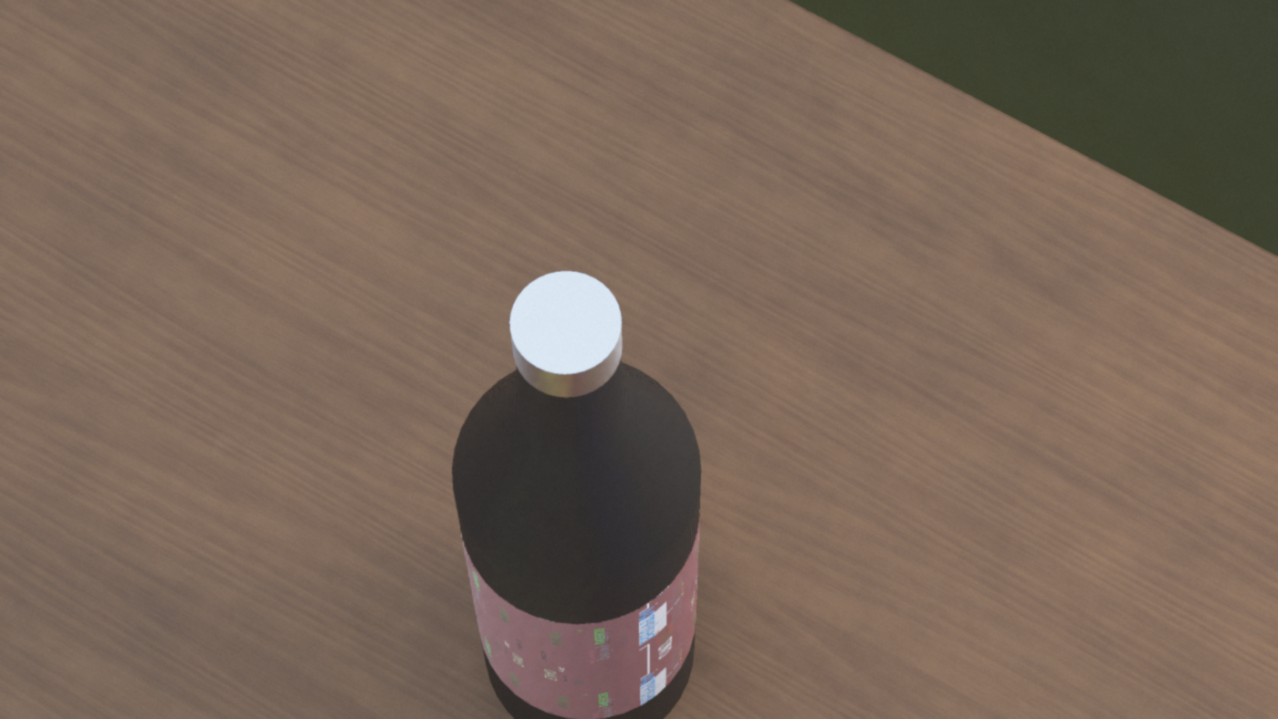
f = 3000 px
The spot at (x=714, y=361) sits 1126 mm from the camera.
Given the spot at (x=665, y=503) and the spot at (x=499, y=324), the farther one from the lens is the spot at (x=499, y=324).
The camera sees the bottle at (x=580, y=517) at a depth of 876 mm.
From the camera's viewpoint, the farther of the spot at (x=703, y=712) and the spot at (x=584, y=298) is the spot at (x=703, y=712).
Relative to the camera, the spot at (x=515, y=661) sits at a depth of 995 mm.
Seen from the camera, the spot at (x=667, y=659) lies at a depth of 1009 mm.
Taking depth into account, the spot at (x=714, y=361) and the spot at (x=499, y=324) are 82 mm apart.
